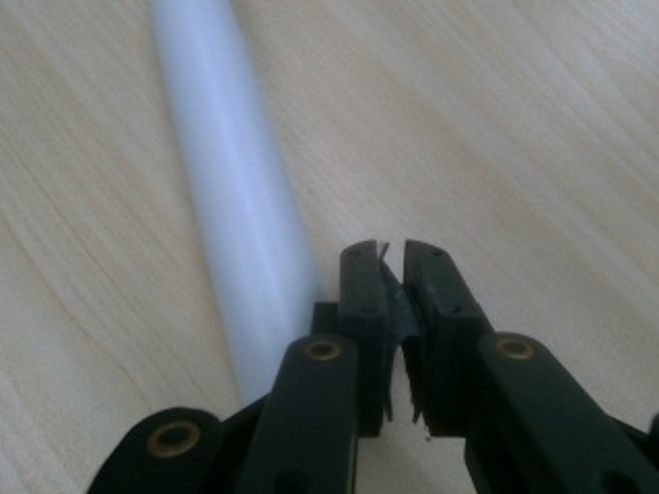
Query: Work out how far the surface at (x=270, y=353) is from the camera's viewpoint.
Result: 9.2 centimetres
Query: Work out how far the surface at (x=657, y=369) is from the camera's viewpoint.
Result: 12.3 centimetres
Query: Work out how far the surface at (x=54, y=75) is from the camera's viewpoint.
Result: 14.0 centimetres
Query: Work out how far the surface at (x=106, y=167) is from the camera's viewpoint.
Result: 13.2 centimetres
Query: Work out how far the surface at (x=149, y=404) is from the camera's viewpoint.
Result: 11.5 centimetres
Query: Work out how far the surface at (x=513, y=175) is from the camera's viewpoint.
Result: 13.8 centimetres
